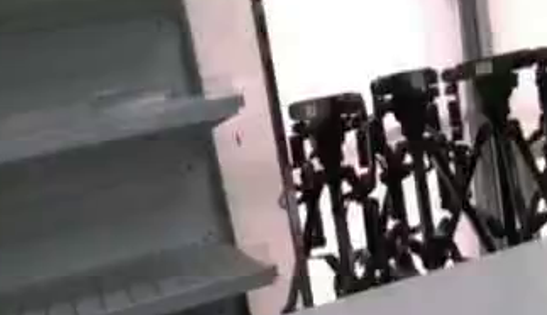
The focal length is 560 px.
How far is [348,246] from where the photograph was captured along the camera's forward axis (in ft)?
4.431

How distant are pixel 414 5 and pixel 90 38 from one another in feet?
3.701

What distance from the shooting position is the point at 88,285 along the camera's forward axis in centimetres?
124.3

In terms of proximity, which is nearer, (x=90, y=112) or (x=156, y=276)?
(x=156, y=276)

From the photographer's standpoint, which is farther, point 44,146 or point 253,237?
point 253,237

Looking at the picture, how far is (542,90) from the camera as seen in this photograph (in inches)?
59.58

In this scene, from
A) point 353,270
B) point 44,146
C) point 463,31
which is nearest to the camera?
point 44,146

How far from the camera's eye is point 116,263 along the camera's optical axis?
138.8cm

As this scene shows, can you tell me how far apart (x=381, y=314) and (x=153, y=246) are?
883 millimetres

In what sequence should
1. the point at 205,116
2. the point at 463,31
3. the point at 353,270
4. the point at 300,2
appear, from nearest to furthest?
the point at 205,116 < the point at 353,270 < the point at 300,2 < the point at 463,31

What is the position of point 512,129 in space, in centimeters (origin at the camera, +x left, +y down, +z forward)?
(-62.6, -6.8, 160.4)

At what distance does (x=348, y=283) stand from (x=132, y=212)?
564 millimetres

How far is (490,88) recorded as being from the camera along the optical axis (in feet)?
5.296

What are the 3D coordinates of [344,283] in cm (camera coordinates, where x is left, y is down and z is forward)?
(-16.3, 29.8, 132.6)

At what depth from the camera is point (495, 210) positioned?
1.834m

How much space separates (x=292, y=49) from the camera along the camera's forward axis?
181.2 cm

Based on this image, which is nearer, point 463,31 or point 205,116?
point 205,116

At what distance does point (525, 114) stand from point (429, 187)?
65.3 cm

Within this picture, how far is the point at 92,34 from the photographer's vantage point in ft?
4.642

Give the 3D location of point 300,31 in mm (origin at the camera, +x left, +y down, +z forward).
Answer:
(-76, -390, 1830)

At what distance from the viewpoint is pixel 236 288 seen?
1.131 meters

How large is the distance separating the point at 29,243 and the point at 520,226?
129.8 cm

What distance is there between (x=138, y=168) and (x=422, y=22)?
1.150m
